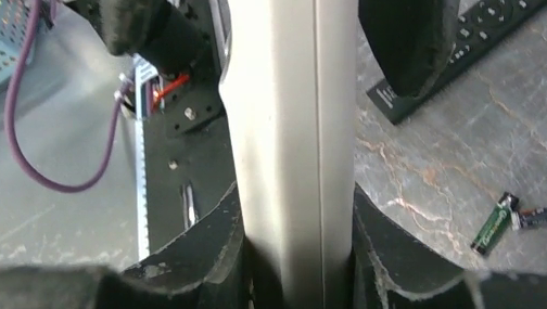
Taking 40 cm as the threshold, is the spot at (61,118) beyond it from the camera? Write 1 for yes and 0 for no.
1
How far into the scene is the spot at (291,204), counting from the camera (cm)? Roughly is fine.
About 8 cm.
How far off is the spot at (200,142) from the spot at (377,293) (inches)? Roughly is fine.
Around 16 in, point to point.
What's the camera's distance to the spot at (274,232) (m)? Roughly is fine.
Roughly 0.09 m.
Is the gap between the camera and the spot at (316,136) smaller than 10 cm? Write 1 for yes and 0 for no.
1
